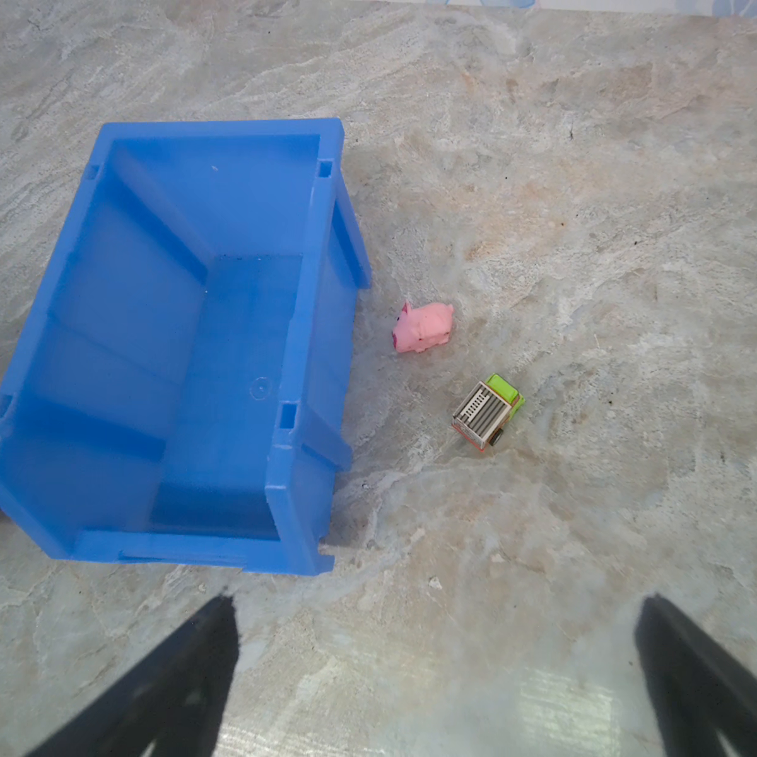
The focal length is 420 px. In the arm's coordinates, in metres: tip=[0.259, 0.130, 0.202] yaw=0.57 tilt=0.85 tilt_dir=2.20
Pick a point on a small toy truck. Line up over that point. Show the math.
Small toy truck: pixel (492, 403)
Where the gripper would land: (455, 579)
Error right in the picture: about 0.026 m
Error up in the picture: about 0.096 m
Picture right, in the arm's axes = (cos(yaw), sin(yaw)) = (cos(0.57), sin(0.57)) = (0.842, 0.540)
Picture up, in the arm's axes = (-sin(yaw), cos(yaw)) = (-0.540, 0.842)
Move = error right * picture right + error up * picture up = 0.026 * (0.842, 0.540) + 0.096 * (-0.540, 0.842) = (-0.030, 0.095) m
Target = tip + move = (0.259, 0.130) + (-0.030, 0.095) = (0.229, 0.225) m
Distance to move = sqrt((-0.030)^2 + 0.095^2) = 0.100 m
Lined up before the move (within 0.02 m)? 0.100 >= 0.02, so no
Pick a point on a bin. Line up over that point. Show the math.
Bin: pixel (161, 445)
Where the gripper would land: (455, 579)
Error right in the picture: about -0.208 m
Error up in the picture: about 0.083 m
Picture right, in the arm's axes = (cos(yaw), sin(yaw)) = (cos(0.57), sin(0.57)) = (0.842, 0.540)
Picture up, in the arm's axes = (-sin(yaw), cos(yaw)) = (-0.540, 0.842)
Move = error right * picture right + error up * picture up = -0.208 * (0.842, 0.540) + 0.083 * (-0.540, 0.842) = (-0.220, -0.042) m
Target = tip + move = (0.259, 0.130) + (-0.220, -0.042) = (0.039, 0.088) m
Distance to move = sqrt((-0.220)^2 + (-0.042)^2) = 0.224 m
Lined up before the move (within 0.02 m)? 0.224 >= 0.02, so no
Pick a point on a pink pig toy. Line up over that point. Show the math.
Pink pig toy: pixel (426, 324)
Where the gripper would land: (455, 579)
Error right in the picture: about -0.017 m
Error up in the picture: about 0.155 m
Picture right, in the arm's axes = (cos(yaw), sin(yaw)) = (cos(0.57), sin(0.57)) = (0.842, 0.540)
Picture up, in the arm's axes = (-sin(yaw), cos(yaw)) = (-0.540, 0.842)
Move = error right * picture right + error up * picture up = -0.017 * (0.842, 0.540) + 0.155 * (-0.540, 0.842) = (-0.098, 0.121) m
Target = tip + move = (0.259, 0.130) + (-0.098, 0.121) = (0.161, 0.251) m
Distance to move = sqrt((-0.098)^2 + 0.121^2) = 0.156 m
Lined up before the move (within 0.02 m)? 0.156 >= 0.02, so no
